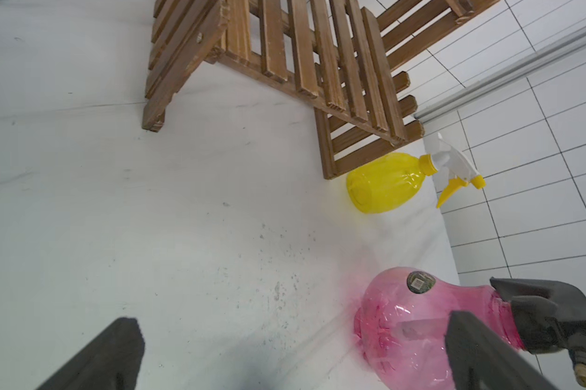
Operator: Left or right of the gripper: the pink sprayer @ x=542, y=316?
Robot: right
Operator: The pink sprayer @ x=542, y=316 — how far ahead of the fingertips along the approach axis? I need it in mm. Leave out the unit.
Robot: 139
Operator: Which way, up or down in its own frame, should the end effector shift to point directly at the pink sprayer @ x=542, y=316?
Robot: down
